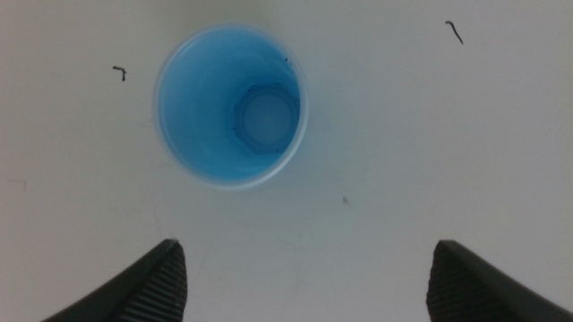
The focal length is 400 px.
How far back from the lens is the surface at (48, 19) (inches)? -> I'd estimate 12.0 in.
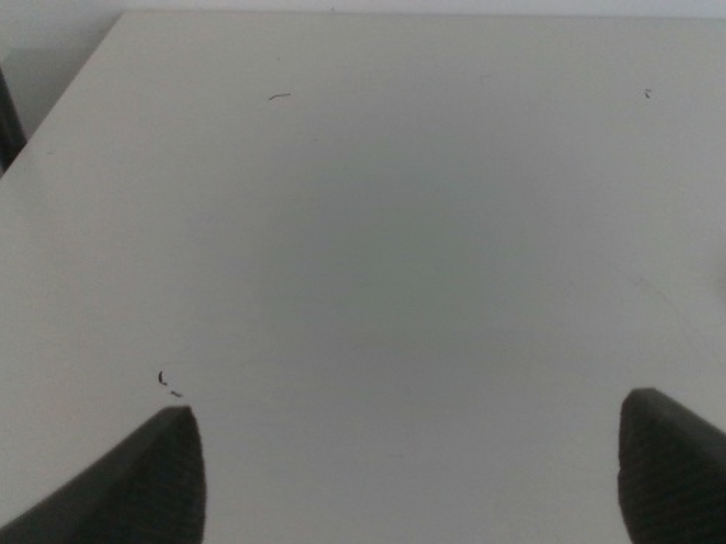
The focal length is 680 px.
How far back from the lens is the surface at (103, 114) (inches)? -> I'd estimate 18.0 in.
